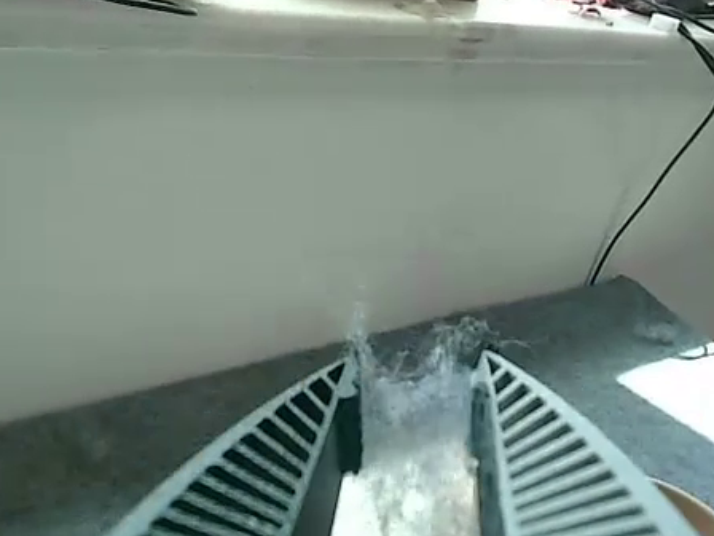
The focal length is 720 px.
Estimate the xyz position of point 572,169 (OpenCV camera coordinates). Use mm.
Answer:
(190, -86, 622)

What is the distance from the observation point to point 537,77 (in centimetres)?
54.3

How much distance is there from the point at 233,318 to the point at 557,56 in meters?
0.31

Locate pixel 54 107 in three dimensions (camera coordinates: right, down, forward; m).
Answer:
(-0.156, -0.083, 0.386)

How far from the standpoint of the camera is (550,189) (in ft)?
2.04

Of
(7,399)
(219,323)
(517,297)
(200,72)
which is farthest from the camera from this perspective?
(517,297)

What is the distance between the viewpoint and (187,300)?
495mm

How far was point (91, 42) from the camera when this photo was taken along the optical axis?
36.6 cm

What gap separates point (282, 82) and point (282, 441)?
0.36m

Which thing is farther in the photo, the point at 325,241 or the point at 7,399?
the point at 325,241

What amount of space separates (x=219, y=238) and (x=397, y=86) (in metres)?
0.16

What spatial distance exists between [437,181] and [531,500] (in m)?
0.47

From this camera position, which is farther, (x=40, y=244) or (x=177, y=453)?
(x=177, y=453)

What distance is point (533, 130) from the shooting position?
571 millimetres

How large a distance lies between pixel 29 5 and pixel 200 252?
0.18 m

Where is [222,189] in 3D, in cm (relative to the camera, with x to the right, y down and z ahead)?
(-8.5, -5.0, 46.3)

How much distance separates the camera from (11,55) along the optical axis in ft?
1.18

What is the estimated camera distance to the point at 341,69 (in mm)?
456

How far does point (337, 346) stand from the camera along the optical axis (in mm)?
596

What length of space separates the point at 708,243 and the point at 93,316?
65.3 centimetres

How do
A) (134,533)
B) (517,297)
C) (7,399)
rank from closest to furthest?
(134,533) < (7,399) < (517,297)

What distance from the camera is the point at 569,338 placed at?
0.67 m

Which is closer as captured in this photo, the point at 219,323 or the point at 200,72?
the point at 200,72
